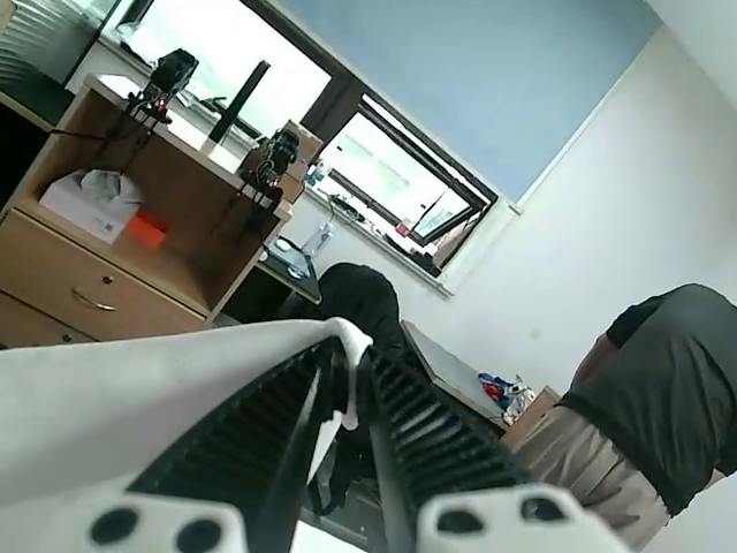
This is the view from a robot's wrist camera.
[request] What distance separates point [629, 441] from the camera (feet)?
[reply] 4.6
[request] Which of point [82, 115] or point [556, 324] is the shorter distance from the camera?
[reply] point [82, 115]
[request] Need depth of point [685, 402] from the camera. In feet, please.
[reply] 4.5
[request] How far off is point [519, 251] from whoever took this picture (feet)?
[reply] 10.8
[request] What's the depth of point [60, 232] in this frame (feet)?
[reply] 4.7
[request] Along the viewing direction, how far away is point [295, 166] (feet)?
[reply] 6.2
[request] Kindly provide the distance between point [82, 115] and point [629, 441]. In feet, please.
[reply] 5.8
